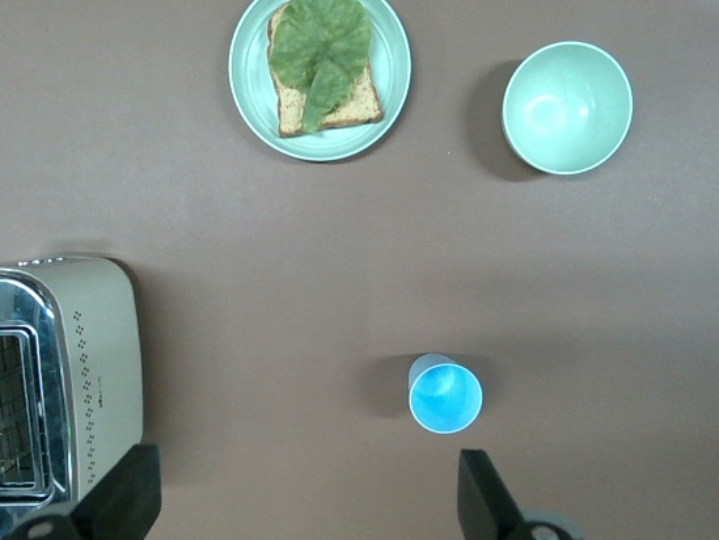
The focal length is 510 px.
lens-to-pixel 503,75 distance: 0.58 metres
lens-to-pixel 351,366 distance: 0.61 metres
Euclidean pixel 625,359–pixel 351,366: 0.33 metres
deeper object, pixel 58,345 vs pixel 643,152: pixel 643,152
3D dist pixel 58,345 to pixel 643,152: 0.65 metres
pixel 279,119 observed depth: 0.57 metres
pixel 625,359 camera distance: 0.62 metres
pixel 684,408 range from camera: 0.63 metres
